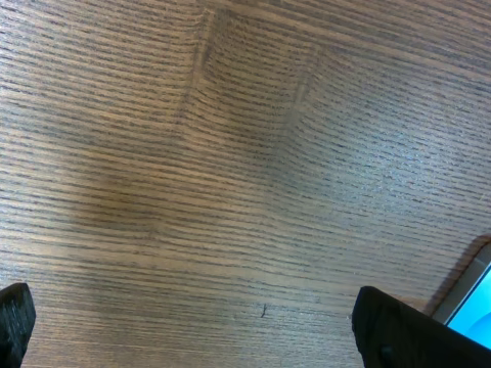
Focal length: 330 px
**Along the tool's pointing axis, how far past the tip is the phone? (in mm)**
43

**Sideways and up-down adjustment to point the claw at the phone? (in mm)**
134 to the right / 47 down

